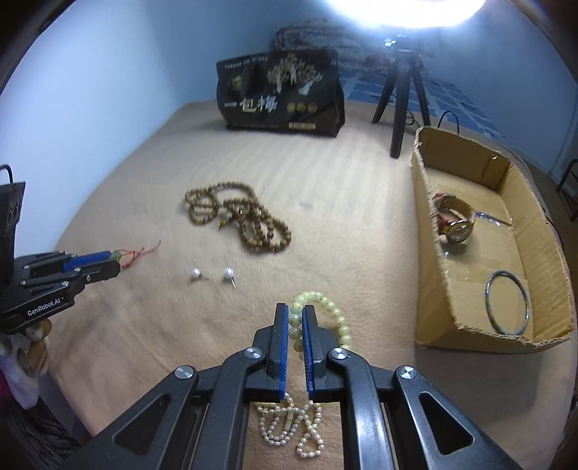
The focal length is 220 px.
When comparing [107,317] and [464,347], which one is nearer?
[464,347]

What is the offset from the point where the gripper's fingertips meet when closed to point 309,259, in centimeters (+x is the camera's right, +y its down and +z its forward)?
(1.6, -2.9, 7.2)

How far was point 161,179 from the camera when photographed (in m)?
0.320

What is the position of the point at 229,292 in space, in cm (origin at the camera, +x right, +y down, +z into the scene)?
(-5.4, 3.6, 19.1)

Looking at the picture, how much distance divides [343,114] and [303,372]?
387mm

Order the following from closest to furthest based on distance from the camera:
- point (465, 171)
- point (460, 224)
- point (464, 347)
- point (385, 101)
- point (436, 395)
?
1. point (436, 395)
2. point (464, 347)
3. point (460, 224)
4. point (465, 171)
5. point (385, 101)

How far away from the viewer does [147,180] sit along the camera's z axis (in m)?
0.329

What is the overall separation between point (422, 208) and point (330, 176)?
12.5cm

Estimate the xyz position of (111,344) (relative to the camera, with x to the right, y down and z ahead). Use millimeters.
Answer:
(-196, 102, 169)

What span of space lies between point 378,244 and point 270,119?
11.59 inches

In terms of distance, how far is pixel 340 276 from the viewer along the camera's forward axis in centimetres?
18.7

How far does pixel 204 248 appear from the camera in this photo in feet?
0.731

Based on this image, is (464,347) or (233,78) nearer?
(464,347)

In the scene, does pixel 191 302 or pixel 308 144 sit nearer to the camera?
pixel 191 302

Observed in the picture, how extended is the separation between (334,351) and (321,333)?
0.015m

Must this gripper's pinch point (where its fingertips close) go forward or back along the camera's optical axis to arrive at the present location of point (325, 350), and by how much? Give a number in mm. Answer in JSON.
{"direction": "back", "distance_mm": 50}

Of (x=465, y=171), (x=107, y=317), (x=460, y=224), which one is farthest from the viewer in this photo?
(x=465, y=171)

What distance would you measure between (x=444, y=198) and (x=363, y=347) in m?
0.181

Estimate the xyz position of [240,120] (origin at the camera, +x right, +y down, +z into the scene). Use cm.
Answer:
(-9.5, -25.2, 36.8)

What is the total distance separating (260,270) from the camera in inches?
7.88

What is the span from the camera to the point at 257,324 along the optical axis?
172 mm

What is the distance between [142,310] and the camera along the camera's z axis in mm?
190

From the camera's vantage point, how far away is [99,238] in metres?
0.266

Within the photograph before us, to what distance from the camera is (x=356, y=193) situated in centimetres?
24.5

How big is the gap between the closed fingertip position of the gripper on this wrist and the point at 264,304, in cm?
5.8

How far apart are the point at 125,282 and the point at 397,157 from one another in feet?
1.343

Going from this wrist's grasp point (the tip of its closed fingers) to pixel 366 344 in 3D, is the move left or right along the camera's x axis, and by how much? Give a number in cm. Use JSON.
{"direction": "right", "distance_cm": 5.7}
